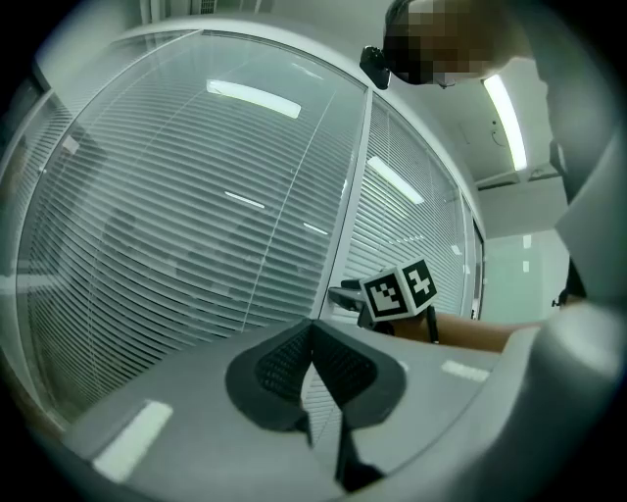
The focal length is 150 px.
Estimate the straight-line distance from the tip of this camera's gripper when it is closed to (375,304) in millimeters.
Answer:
107

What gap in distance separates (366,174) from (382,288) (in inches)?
17.10

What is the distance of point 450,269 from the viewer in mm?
660

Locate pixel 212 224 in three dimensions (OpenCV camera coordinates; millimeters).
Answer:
(-216, -55, 277)

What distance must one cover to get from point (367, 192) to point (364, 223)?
0.111 m

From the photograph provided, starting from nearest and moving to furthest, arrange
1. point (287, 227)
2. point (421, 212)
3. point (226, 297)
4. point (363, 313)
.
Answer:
point (363, 313) < point (226, 297) < point (287, 227) < point (421, 212)

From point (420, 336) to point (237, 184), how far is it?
1.438ft

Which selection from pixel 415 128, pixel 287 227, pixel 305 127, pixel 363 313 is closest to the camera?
pixel 363 313

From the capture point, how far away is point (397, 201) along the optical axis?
1.672 feet

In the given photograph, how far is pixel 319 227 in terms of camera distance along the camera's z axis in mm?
376

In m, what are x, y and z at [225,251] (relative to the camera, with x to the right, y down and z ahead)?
(-0.185, 0.004, 0.285)

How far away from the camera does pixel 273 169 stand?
34.3 centimetres

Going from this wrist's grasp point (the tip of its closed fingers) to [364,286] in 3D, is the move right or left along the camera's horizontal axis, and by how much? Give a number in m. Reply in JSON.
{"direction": "right", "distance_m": 0.063}

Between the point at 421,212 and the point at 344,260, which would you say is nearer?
the point at 344,260

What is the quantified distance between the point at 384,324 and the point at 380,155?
0.613 metres

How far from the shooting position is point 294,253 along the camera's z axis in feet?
1.129

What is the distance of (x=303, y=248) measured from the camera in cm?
35.4

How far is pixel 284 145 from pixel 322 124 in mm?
194

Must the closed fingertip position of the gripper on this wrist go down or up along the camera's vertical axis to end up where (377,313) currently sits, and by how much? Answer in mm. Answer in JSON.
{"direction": "down", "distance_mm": 32}

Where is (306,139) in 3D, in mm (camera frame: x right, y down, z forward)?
(-23, -334, 388)

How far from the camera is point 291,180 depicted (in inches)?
14.13

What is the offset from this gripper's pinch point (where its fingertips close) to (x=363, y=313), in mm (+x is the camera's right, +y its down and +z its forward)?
(68, 44, 99)

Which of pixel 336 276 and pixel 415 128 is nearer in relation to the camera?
pixel 336 276

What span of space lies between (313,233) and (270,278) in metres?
0.151

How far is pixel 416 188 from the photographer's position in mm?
589

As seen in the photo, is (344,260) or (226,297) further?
(344,260)

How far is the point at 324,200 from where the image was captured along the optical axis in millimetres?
390
